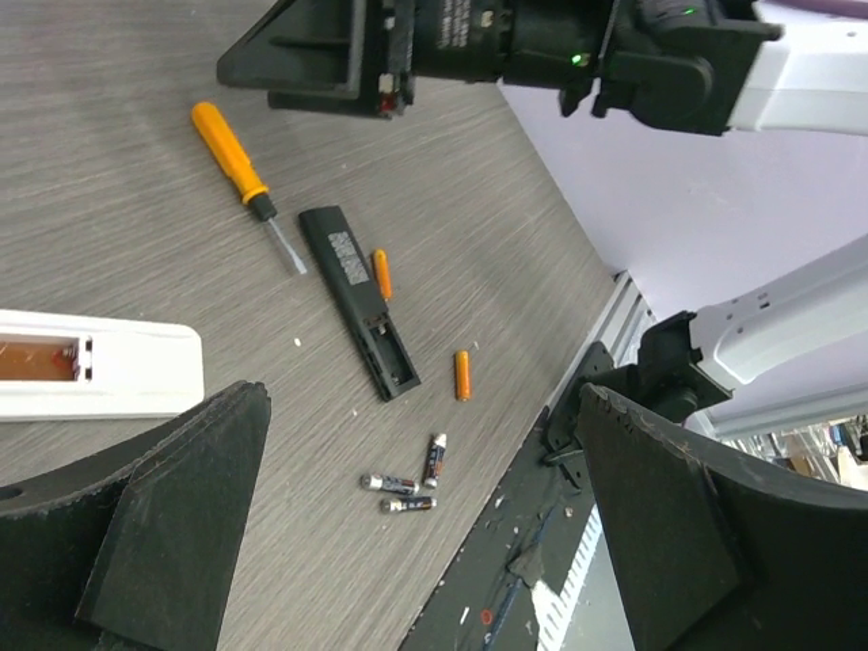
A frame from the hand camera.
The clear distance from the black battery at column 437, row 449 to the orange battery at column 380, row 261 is 111 mm.
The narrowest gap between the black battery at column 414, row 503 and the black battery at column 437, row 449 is 9 mm.
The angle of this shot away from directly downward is 50°.
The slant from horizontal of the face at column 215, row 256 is 0°.
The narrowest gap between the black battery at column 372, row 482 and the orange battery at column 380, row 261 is 134 mm.
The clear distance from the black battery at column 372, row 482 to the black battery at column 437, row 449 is 14 mm.
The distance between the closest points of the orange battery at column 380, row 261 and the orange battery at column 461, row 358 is 79 mm.
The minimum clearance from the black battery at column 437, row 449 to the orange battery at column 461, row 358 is 43 mm.
